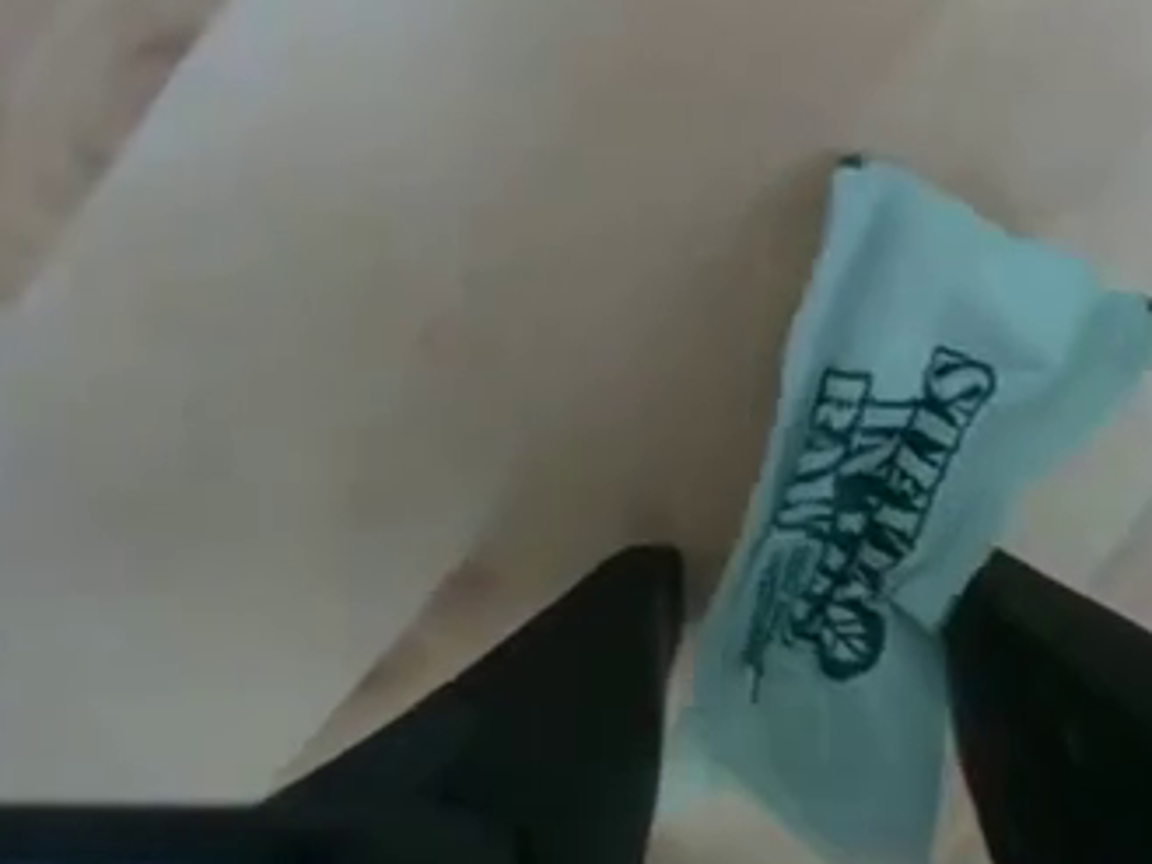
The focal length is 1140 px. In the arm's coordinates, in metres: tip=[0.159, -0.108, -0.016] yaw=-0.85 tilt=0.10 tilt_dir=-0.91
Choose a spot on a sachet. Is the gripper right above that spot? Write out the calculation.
Sachet: at (796, 771)
Spot straight below the gripper: (807, 596)
Offset right in the image ≈ -0.004 m
Offset up in the image ≈ -0.007 m
Image right, in the arm's axes = (cos(yaw), sin(yaw)) = (cos(-0.85), sin(-0.85)) = (0.660, -0.751)
Image up, in the arm's axes = (-sin(yaw), cos(yaw)) = (0.751, 0.660)
Move = offset right × image right + offset up × image up = -0.004 × (0.660, -0.751) + (-0.007) × (0.751, 0.660) = (-0.008, -0.002) m
Goal = tip + move = (0.159, -0.108) + (-0.008, -0.002) = (0.151, -0.110) m
Length of the move = √((-0.008)² + (-0.002)²) = 0.008 m
Lined up (within 0.02 m)? 0.008 < 0.02, so yes
